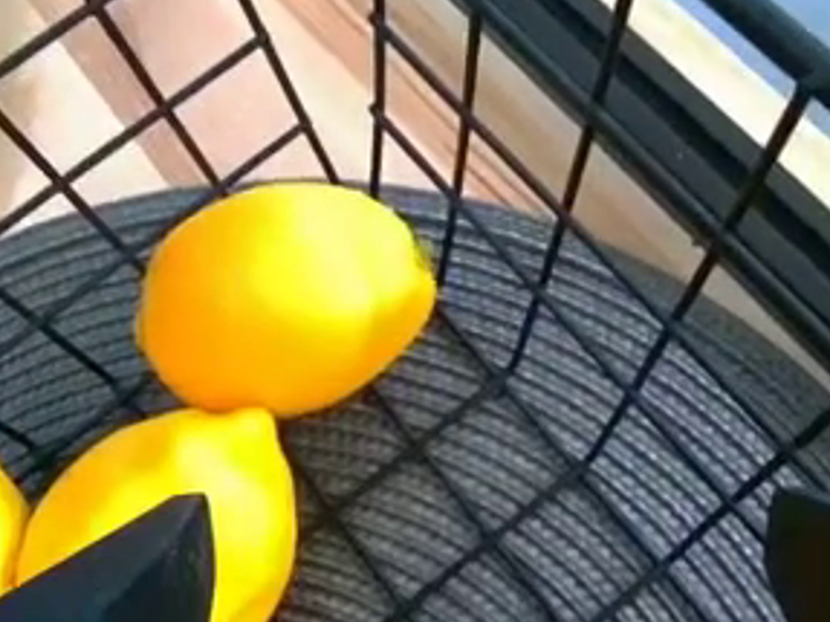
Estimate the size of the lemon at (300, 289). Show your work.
True size ≈ 6.4 cm
Edges: (152, 364), (411, 234)
Size in the image = sqrt((411 - 152)^2 + (364 - 234)^2) = 290 px
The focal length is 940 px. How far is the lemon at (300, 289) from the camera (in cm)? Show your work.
Depth = focal length * true size / size in the image = 940 * 6.4 / 290 = 20.7 cm
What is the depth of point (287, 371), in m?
0.199
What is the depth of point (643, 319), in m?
0.236
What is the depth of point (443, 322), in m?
0.241
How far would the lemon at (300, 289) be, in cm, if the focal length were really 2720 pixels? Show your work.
Depth = focal length * true size / size in the image = 2720 * 6.4 / 290 = 60.0 cm
